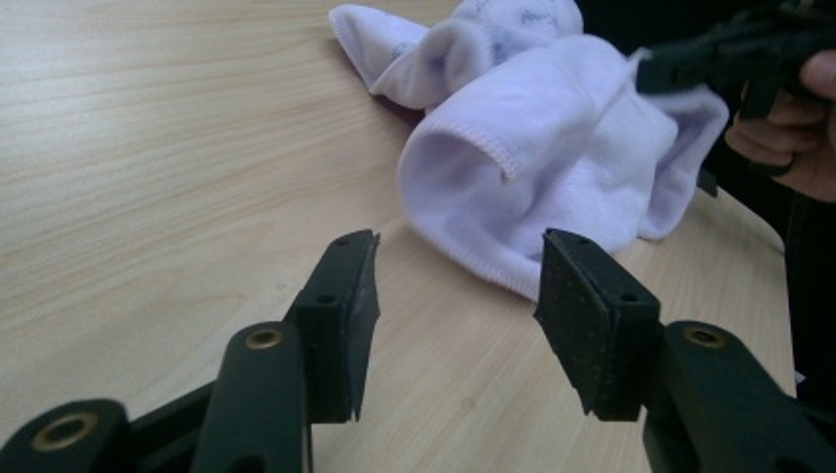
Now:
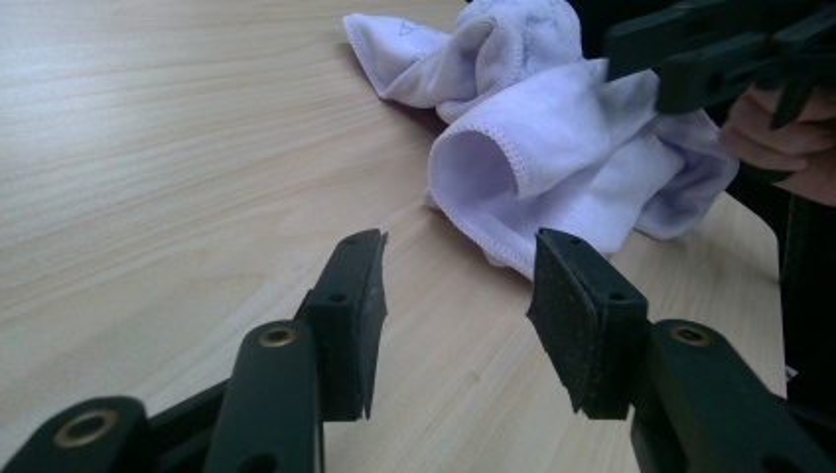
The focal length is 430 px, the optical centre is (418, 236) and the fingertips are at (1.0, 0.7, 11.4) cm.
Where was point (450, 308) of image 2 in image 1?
[444, 327]
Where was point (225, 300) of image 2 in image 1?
[202, 324]
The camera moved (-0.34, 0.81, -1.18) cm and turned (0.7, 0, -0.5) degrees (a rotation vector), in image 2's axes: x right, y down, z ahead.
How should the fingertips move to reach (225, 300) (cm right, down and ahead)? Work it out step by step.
Same point in image 1: (202, 324)
Lens distortion: small
Without the rotation = (202, 324) rotated by (-0.7, 0, 0.5) degrees = (201, 328)
Parallax in y = 328 - 300 = 28 px
Pixels from centre = 328 - 236 = 92 px
Depth = (focal length * move down - pixels from centre * move ahead) / parallax = (430 * 0.81 - 92 * (-1.18)) / 28 = (348.3 - (-108.56)) / 28 = 456.86 / 28 = 16.3 cm
Right of the camera = (x - centre x) * depth / focal length = (225 - 418) * 16.3 / 430 = -7.3 cm
Down from the camera = (y - centre y) * depth / focal length = (300 - 236) * 16.3 / 430 = 2.4 cm
From the fingertips = (right, down, depth) - fingertips = (-7.3, 2.4, 16.3) - (1.0, 0.7, 11.4) = (-8.3, 1.7, 4.9) cm
Between the fingers? no
